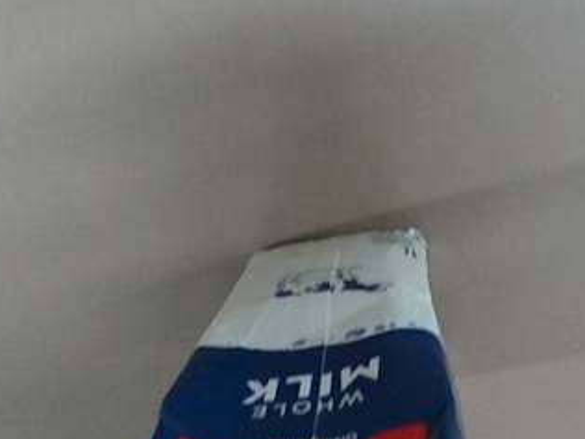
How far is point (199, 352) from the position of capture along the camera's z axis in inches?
8.18

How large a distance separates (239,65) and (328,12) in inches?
1.58

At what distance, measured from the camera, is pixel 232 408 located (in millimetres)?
171

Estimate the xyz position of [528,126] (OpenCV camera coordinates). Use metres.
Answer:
(0.093, -0.036, 0.280)

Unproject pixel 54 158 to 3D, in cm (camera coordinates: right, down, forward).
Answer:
(-9.9, -2.5, 30.9)

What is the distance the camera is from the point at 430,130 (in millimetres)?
285

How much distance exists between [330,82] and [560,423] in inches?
7.31

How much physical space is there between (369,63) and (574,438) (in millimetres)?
194

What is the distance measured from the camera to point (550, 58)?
0.889 feet

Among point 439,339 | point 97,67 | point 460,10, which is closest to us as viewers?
point 439,339

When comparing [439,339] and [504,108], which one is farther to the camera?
[504,108]

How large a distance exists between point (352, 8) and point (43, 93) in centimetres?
12.9

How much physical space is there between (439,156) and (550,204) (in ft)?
0.163

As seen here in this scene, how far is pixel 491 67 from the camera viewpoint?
0.275m

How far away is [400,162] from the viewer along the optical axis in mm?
291

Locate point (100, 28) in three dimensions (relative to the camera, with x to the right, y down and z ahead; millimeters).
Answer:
(-74, -73, 290)

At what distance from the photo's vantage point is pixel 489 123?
281 mm

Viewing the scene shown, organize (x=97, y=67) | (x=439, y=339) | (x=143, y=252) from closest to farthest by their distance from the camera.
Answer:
(x=439, y=339), (x=97, y=67), (x=143, y=252)

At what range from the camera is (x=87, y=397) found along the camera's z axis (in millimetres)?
345

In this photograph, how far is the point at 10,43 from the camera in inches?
11.67

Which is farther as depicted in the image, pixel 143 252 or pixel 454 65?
pixel 143 252

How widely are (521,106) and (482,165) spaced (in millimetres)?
27

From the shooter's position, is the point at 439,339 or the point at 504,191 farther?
the point at 504,191
